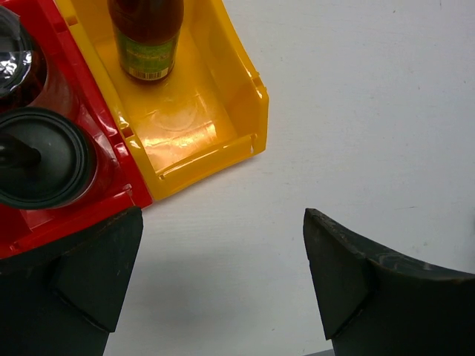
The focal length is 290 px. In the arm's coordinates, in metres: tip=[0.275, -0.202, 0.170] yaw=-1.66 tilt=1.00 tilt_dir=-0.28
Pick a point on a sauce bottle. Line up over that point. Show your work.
Sauce bottle: pixel (147, 25)
Going straight down, the gripper lands at: (182, 210)
Gap right in the picture ≈ -0.040 m
Gap up in the picture ≈ 0.125 m
Picture right, in the arm's axes = (cos(yaw), sin(yaw)) = (cos(-1.66), sin(-1.66)) = (-0.089, -0.996)
Picture up, in the arm's axes = (-sin(yaw), cos(yaw)) = (0.996, -0.089)
Move = gap right × picture right + gap up × picture up = -0.040 × (-0.089, -0.996) + 0.125 × (0.996, -0.089) = (0.128, 0.029) m
Target = tip + move = (0.275, -0.202) + (0.128, 0.029) = (0.403, -0.173) m
Distance to move = √(0.128² + 0.029²) = 0.131 m
Lined up to begin with (within 0.02 m)? 0.131 ≥ 0.02, so no
